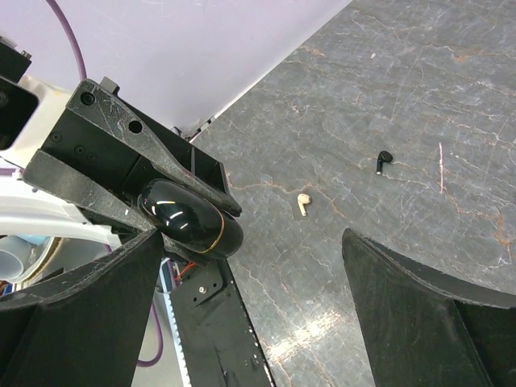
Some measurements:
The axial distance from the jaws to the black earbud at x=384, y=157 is 22.4 centimetres.
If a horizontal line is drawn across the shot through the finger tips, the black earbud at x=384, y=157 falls above it.
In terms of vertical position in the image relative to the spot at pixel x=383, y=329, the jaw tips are further up.
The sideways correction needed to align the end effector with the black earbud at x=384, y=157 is 17.2 centimetres to the right.
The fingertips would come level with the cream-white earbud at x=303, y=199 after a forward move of 20.5 centimetres.
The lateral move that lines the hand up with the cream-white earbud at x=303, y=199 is 7.0 centimetres to the right.
